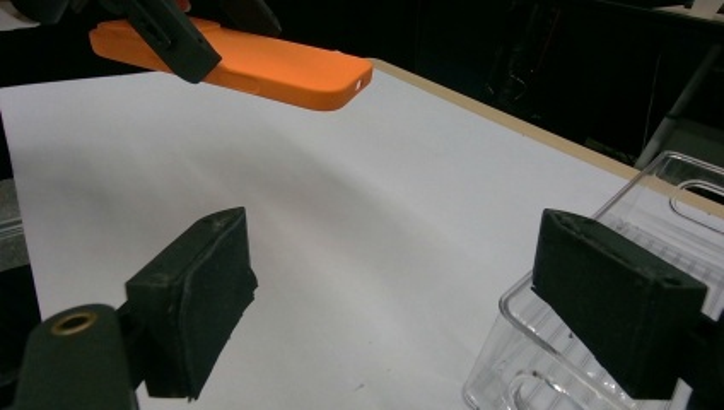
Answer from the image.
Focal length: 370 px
(1) whats closer to the camera the point at (673,236) or the tray at (557,335)
Tell me briefly.
Solution: That would be the tray at (557,335).
(2) In this picture, how far from the camera is the point at (675,41)? Tell me briefly.
Solution: It's about 1.419 meters away.
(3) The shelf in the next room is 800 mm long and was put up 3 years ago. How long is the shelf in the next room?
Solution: The shelf in the next room is 800 mm long.
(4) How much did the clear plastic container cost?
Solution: Can't tell from the photo.
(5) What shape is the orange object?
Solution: It is long and flat with rounded corners.
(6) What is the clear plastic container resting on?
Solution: The white tabletop.
(7) What's the straight distance from the point at (666,205) over to the tray at (557,335)? Tell me briefly.
Solution: approx 0.176 meters
(8) From where this photo was taken, how far away is the point at (721,260)? Tell me briefly.
Solution: Roughly 0.292 meters.
